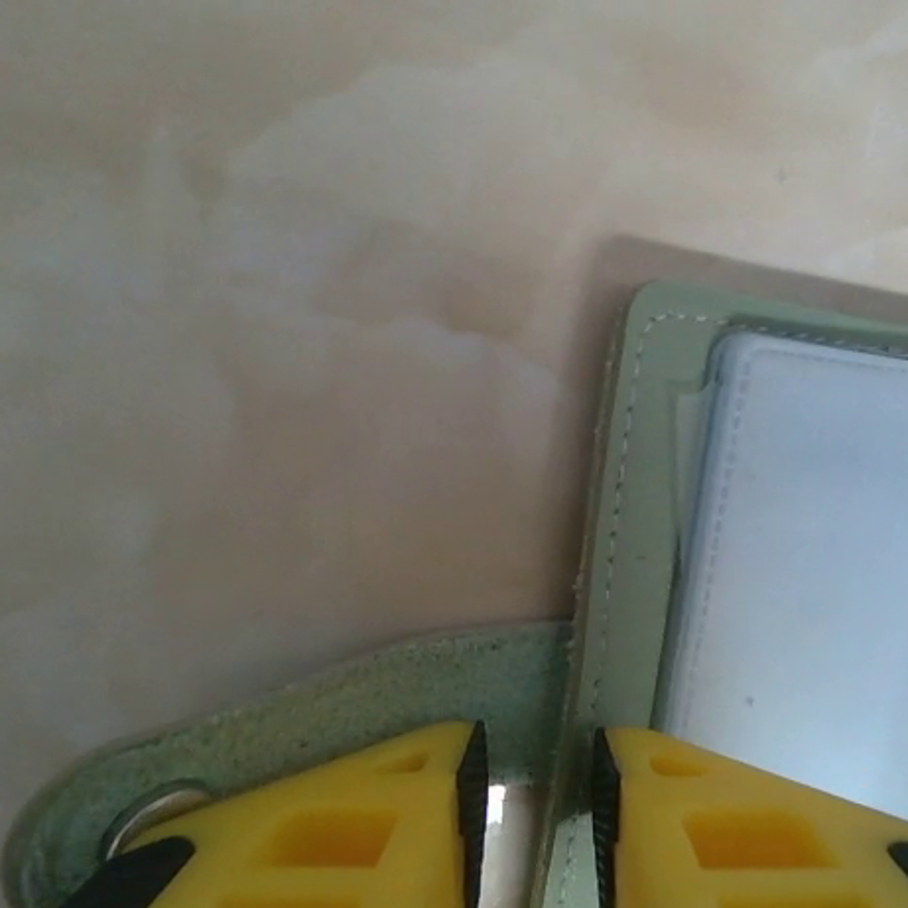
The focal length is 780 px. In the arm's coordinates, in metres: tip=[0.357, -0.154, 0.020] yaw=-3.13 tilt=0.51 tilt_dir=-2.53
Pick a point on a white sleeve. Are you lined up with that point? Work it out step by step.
White sleeve: at (863, 572)
Where the gripper would land: (526, 744)
Offset right in the image ~ 0.044 m
Offset up in the image ~ 0.020 m
Image right, in the arm's axes = (cos(yaw), sin(yaw)) = (cos(-3.13), sin(-3.13)) = (-1.000, -0.012)
Image up, in the arm's axes = (-sin(yaw), cos(yaw)) = (0.012, -1.000)
Move = offset right * image right + offset up * image up = 0.044 * (-1.000, -0.012) + 0.020 * (0.012, -1.000) = (-0.044, -0.021) m
Goal = tip + move = (0.357, -0.154) + (-0.044, -0.021) = (0.313, -0.175) m
Length of the move = sqrt((-0.044)**2 + (-0.021)**2) = 0.049 m
Lined up (within 0.02 m)? 0.049 >= 0.02, so no
